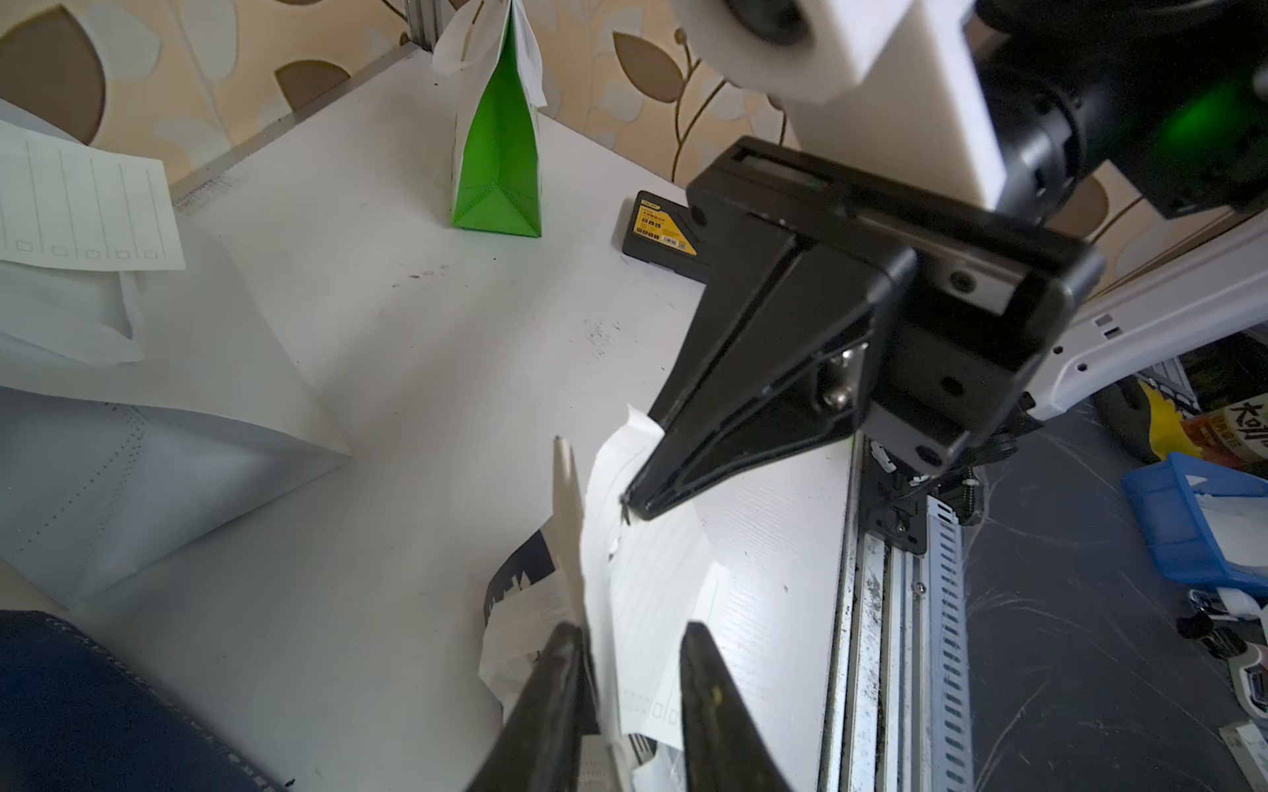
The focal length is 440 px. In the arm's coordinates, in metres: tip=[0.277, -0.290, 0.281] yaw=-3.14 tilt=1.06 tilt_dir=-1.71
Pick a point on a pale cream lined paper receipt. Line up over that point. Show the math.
Pale cream lined paper receipt: pixel (107, 212)
Spot straight below the gripper: (618, 651)
Error right in the picture: about -0.255 m
Error up in the picture: about 0.188 m
Picture right, in the arm's axes = (cos(yaw), sin(yaw)) = (cos(-3.14), sin(-3.14)) = (-1.000, -0.002)
Picture up, in the arm's axes = (-sin(yaw), cos(yaw)) = (0.002, -1.000)
Move = error right * picture right + error up * picture up = -0.255 * (-1.000, -0.002) + 0.188 * (0.002, -1.000) = (0.255, -0.187) m
New position = tip + move = (0.277, -0.290) + (0.255, -0.187) = (0.532, -0.477) m
Length of the move = sqrt(0.255^2 + (-0.187)^2) = 0.316 m
Lined up before moving (within 0.02 m)? 0.316 >= 0.02, so no
